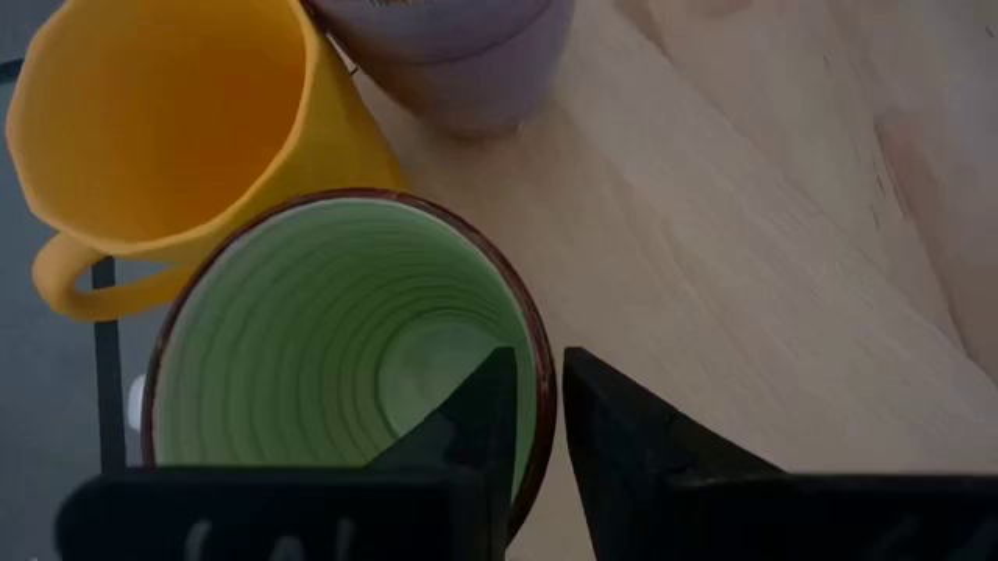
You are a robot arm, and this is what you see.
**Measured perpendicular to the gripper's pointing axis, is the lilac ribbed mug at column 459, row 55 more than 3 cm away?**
Yes.

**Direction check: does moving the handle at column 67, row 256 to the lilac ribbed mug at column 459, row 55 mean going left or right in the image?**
Right.

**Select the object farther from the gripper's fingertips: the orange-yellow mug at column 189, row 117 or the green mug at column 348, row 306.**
The orange-yellow mug.

